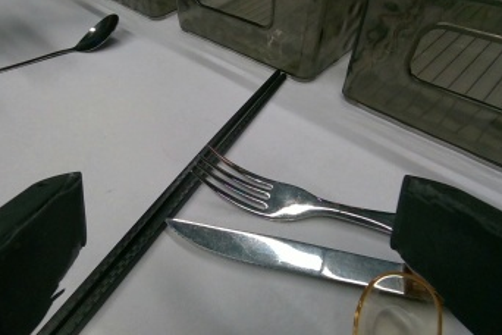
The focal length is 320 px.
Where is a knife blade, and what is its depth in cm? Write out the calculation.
Location: (273, 251)
Opposite edges: (176, 232), (379, 274)
Apparent size = sqrt((379 - 176)^2 + (274 - 232)^2) = 207 px
Physical size: about 9.2 cm
Depth = focal length * physical size / apparent size = 320 * 9.2 / 207 = 14.2 cm
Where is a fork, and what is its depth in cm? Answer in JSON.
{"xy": [278, 200], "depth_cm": 16.5}
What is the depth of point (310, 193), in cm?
16.8
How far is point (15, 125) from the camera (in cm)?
23.5
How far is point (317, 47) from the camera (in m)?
0.21
